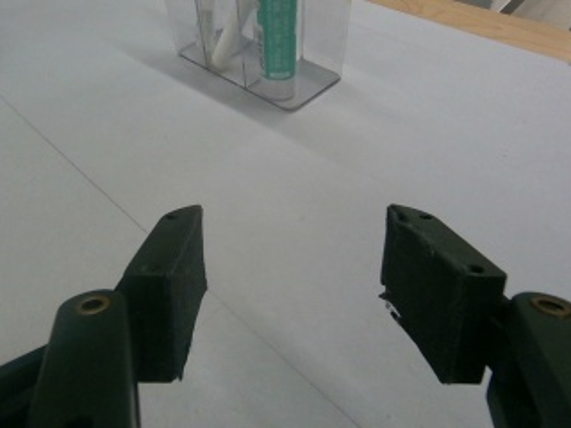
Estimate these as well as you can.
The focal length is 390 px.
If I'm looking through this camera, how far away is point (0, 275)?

18.0 cm

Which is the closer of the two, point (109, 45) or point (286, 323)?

Point (286, 323)

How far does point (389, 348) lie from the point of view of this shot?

15.9 cm

